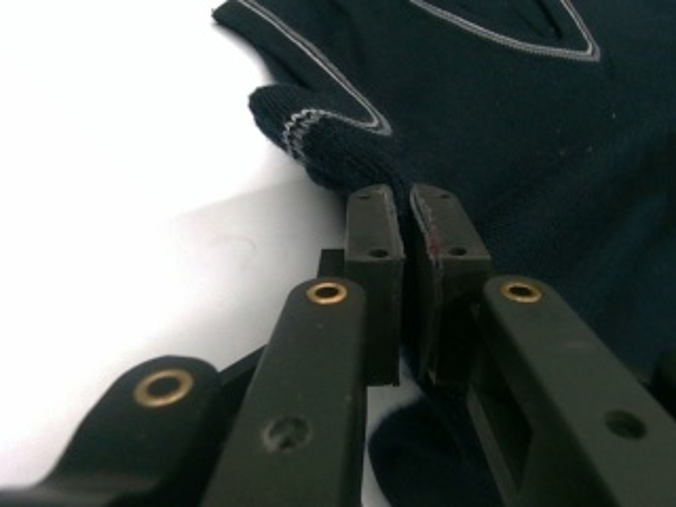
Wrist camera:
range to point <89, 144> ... 198mm
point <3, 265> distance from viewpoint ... 163mm
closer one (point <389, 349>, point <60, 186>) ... Point <389, 349>
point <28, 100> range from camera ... 210mm
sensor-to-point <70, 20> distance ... 249mm
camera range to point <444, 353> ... 90mm
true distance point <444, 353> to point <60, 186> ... 165mm
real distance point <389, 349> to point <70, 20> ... 259mm
